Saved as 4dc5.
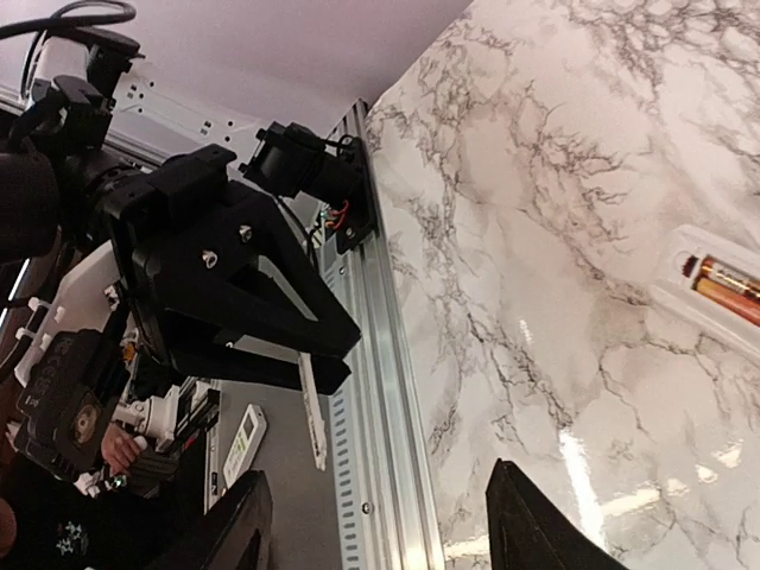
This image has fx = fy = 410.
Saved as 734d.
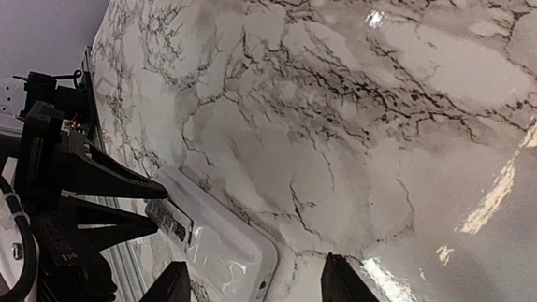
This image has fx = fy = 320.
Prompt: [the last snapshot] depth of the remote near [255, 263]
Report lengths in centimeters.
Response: Approximately 15.3 cm.

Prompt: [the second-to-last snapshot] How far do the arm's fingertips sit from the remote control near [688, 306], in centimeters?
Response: About 19.8 cm straight-line.

